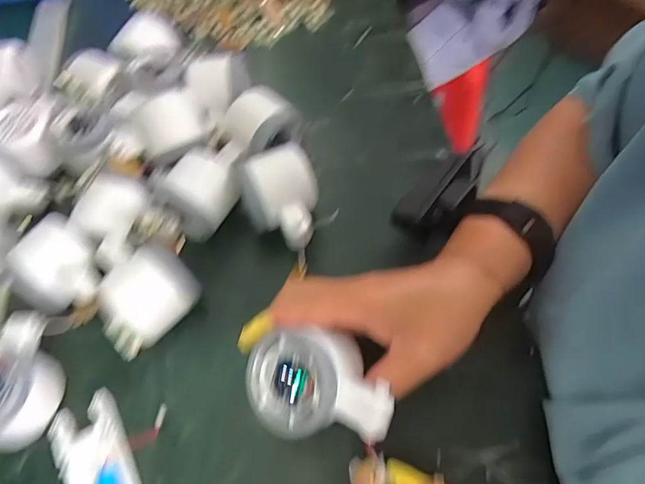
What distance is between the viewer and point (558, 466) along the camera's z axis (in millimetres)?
266

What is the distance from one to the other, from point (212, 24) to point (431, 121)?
283 mm

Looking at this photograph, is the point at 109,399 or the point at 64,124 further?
the point at 64,124

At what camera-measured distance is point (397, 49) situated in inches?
18.00

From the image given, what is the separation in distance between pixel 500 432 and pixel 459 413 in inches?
1.03

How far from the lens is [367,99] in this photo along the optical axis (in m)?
0.444

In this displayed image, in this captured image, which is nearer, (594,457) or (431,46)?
(594,457)

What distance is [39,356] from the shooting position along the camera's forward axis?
0.300m

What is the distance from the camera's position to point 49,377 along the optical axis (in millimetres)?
296

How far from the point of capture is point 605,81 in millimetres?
307

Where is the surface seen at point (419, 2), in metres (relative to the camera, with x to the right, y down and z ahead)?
(0.148, -0.370, 0.688)

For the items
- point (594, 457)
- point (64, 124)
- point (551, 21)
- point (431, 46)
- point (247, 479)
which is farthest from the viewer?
point (551, 21)

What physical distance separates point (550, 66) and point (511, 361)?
3.387ft

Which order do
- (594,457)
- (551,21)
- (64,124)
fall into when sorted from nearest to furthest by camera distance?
(594,457), (64,124), (551,21)

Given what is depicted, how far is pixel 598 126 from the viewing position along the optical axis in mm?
310

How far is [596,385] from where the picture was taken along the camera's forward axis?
0.256m

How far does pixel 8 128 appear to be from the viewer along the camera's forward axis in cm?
36.5

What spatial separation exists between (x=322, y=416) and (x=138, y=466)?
0.141 meters

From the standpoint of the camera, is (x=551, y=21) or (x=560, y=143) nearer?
(x=560, y=143)

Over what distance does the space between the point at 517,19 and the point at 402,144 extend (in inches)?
21.03

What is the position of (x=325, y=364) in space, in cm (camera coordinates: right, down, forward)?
(0.1, 7.1, 25.2)

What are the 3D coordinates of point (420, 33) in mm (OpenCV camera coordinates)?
(157, -340, 723)

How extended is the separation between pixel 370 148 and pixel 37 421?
34.2 cm
